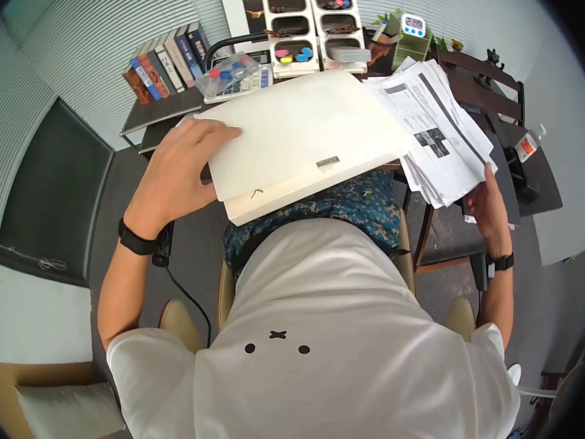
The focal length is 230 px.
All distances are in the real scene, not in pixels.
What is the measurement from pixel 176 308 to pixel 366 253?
1.067 feet

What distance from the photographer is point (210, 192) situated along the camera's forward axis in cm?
27.7

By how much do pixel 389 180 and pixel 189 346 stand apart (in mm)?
626

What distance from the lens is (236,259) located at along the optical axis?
50.5 centimetres

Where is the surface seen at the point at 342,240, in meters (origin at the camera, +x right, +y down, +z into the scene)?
(0.079, 0.033, 0.345)

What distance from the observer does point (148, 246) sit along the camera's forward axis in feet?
0.82

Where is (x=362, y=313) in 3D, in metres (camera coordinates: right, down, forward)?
(0.083, 0.108, 0.236)

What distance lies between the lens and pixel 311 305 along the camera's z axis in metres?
0.26

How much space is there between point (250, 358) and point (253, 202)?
202 mm

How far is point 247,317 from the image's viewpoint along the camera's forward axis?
0.837ft

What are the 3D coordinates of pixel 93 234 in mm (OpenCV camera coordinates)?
(-1580, 125, 1263)

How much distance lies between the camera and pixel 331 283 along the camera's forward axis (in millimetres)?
288

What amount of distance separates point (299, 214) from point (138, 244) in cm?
33.0

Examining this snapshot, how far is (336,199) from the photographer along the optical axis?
1.795ft

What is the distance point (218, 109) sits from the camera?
36.8 cm

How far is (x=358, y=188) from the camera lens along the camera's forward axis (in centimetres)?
57.1

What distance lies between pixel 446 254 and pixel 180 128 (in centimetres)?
131.4
